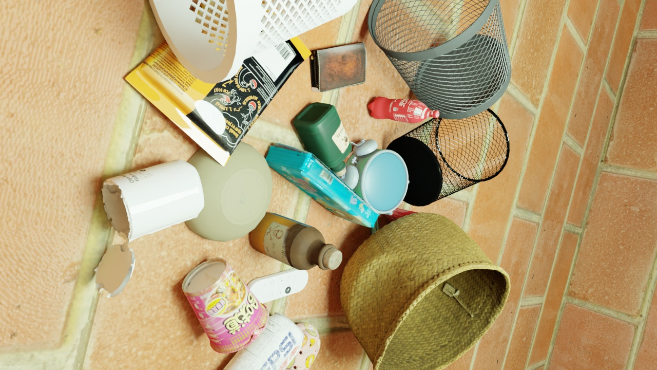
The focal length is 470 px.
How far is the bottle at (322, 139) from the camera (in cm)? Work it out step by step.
Edge pixels: (307, 104), (342, 175)
Real size ≈ 13.2 cm
Size in pixels = √((342 − 307)² + (175 − 104)²) = 79 px
Depth = focal length × real size / size in pixels = 470 × 13.2 / 79 = 78.5 cm
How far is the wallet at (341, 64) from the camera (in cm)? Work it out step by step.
Edge pixels: (310, 67), (366, 67)
Real size ≈ 9.6 cm
Size in pixels = 366 − 310 = 56 px
Depth = focal length × real size / size in pixels = 470 × 9.6 / 56 = 80.6 cm
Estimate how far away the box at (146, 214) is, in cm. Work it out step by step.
Edge pixels: (95, 281), (200, 178)
Real size ≈ 17.8 cm
Size in pixels = √((200 − 95)² + (281 − 178)²) = 147 px
Depth = focal length × real size / size in pixels = 470 × 17.8 / 147 = 56.9 cm
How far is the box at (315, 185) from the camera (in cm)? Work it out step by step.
Edge pixels: (270, 145), (375, 223)
Real size ≈ 21.7 cm
Size in pixels = √((375 − 270)² + (223 − 145)²) = 131 px
Depth = focal length × real size / size in pixels = 470 × 21.7 / 131 = 77.9 cm
